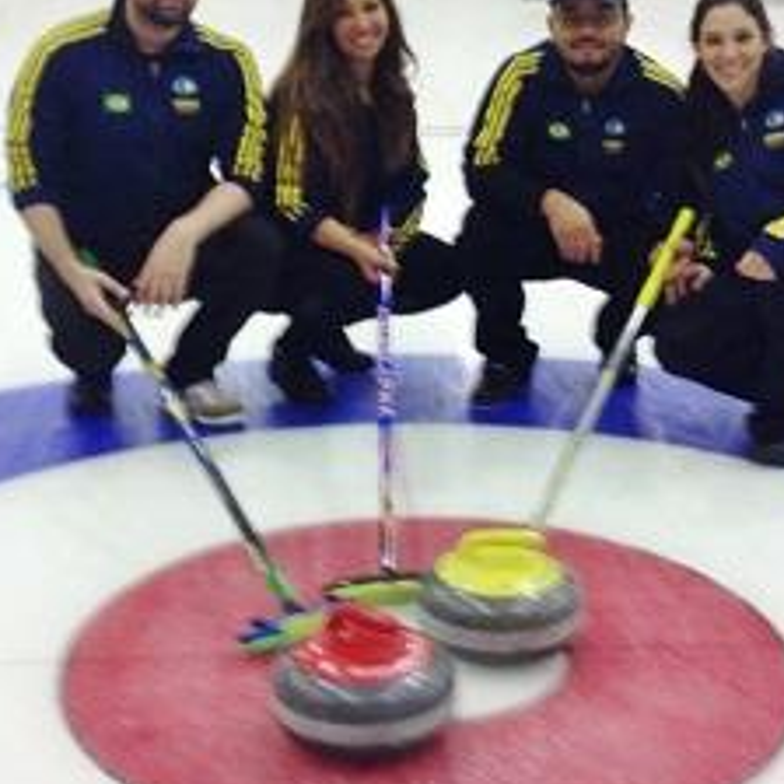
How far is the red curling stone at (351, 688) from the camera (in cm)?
187.6
